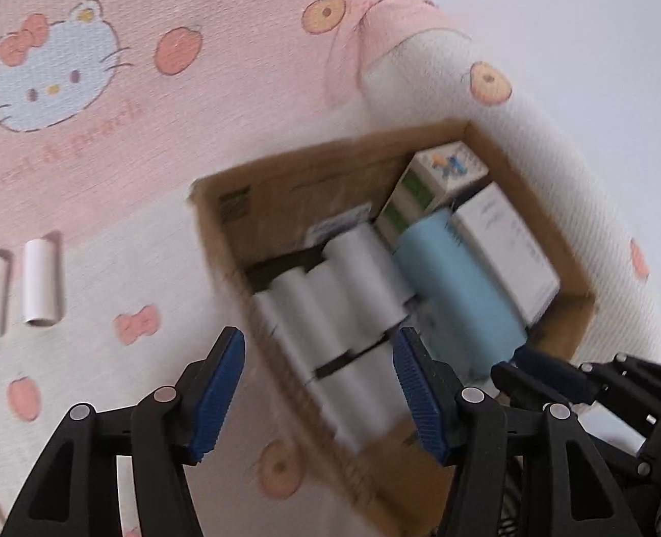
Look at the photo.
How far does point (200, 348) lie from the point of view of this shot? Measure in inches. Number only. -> 13
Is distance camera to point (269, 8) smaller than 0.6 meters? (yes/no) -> yes
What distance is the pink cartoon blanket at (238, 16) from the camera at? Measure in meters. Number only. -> 0.31
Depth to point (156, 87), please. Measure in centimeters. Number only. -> 32
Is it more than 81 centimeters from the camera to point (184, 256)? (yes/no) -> no
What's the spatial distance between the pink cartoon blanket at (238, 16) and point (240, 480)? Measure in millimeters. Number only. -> 565
